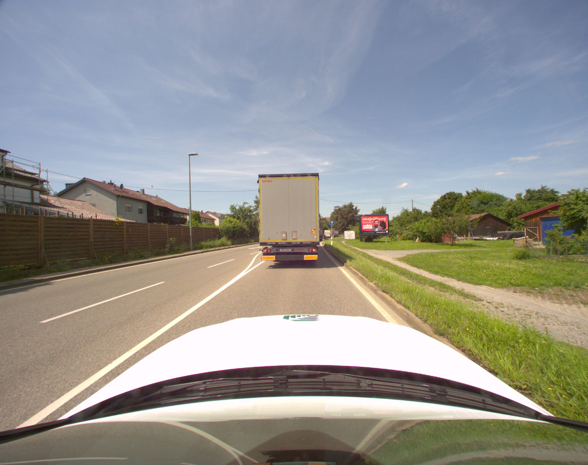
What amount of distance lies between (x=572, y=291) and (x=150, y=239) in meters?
19.3

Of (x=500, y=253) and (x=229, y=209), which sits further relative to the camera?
(x=229, y=209)

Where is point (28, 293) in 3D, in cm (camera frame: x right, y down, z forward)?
(-728, 165, 594)

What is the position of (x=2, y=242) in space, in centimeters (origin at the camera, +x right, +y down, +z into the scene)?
(-973, 37, 723)

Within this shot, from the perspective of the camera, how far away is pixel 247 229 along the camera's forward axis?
3230cm

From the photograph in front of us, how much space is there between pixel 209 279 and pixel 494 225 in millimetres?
49053

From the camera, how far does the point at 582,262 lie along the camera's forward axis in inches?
414

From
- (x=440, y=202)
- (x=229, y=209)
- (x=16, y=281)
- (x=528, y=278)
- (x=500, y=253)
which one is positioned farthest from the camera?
(x=440, y=202)

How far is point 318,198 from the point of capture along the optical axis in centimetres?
921

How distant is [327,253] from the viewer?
1638cm

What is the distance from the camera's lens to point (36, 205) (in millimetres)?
20439

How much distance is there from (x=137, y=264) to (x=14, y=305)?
6.25 metres

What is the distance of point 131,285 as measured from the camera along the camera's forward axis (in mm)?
6743

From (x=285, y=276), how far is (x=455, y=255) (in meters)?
13.0

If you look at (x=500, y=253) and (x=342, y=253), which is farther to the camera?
(x=500, y=253)

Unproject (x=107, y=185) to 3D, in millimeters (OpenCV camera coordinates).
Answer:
(-30183, -7083, 34895)

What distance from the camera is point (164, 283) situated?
22.4 ft

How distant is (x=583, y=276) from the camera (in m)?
7.80

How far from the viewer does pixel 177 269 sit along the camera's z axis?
955cm

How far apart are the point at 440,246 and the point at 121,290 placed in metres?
28.8

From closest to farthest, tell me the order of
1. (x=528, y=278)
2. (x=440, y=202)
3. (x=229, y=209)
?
1. (x=528, y=278)
2. (x=229, y=209)
3. (x=440, y=202)

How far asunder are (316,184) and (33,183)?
29.2 meters

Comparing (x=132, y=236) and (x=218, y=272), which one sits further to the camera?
(x=132, y=236)
